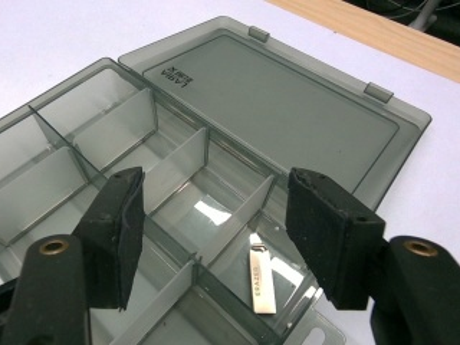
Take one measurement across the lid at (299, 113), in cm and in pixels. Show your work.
Physical span: about 20.8 cm
Edges: (154, 43), (401, 162)
Span in the image = sqrt((401 - 154)^2 + (162 - 43)^2) = 274 px
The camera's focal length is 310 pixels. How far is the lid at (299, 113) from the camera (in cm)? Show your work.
Depth = focal length * physical span / span in the image = 310 * 20.8 / 274 = 23.5 cm
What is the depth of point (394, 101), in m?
0.237
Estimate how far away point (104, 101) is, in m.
0.237
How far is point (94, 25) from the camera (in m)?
0.312
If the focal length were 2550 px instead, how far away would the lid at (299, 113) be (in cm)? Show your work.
Depth = focal length * physical span / span in the image = 2550 * 20.8 / 274 = 193.6 cm
